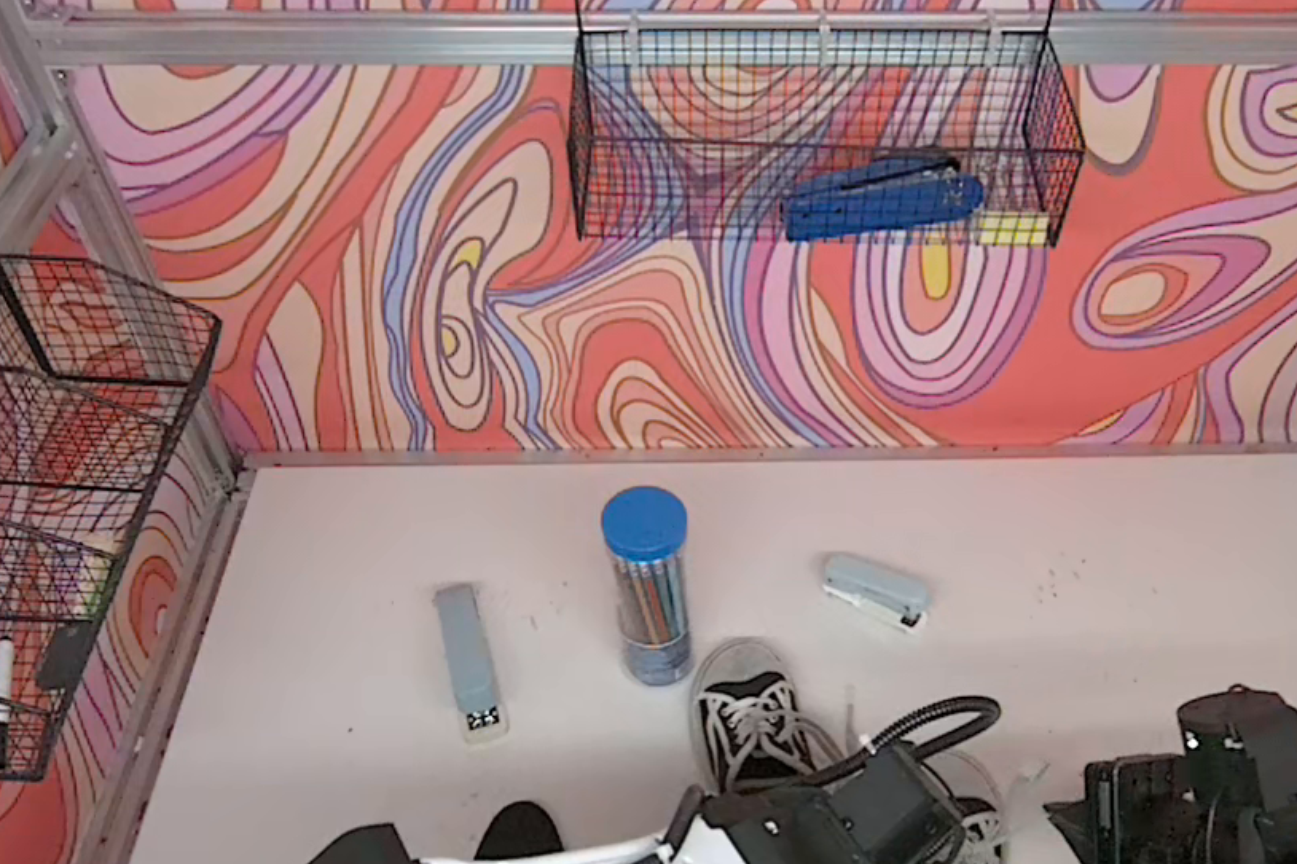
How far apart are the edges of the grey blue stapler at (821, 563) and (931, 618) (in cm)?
11.4
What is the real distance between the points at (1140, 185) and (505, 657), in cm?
70.7
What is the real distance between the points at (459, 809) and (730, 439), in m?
0.495
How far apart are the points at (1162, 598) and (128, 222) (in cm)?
100.4
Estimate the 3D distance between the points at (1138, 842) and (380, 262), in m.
0.824
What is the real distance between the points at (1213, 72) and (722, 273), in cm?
45.1
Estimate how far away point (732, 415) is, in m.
1.236
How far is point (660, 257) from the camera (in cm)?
109.3
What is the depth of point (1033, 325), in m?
1.157
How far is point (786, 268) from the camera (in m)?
1.101
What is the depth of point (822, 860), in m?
0.658
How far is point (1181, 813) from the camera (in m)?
0.713
